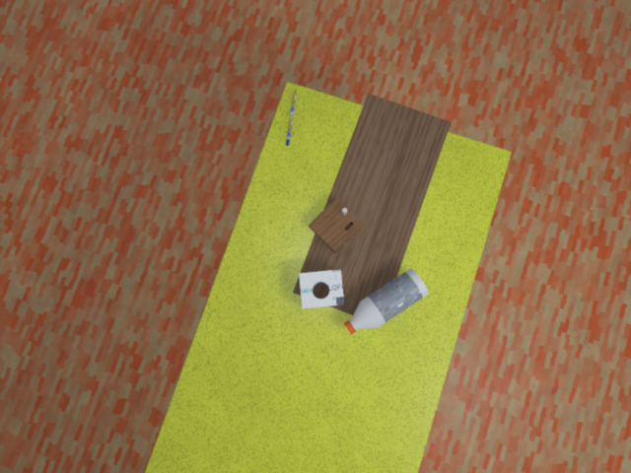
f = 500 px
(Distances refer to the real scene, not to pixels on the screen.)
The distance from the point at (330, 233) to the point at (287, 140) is 245 mm.
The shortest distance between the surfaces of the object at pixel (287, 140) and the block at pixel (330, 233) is 171 mm.
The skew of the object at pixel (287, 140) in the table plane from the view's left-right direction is 82 degrees.
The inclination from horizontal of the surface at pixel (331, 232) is 7 degrees.
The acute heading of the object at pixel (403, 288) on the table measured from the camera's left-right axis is 33 degrees.
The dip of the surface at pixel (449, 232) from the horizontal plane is 0 degrees.
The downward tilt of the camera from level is 82 degrees.
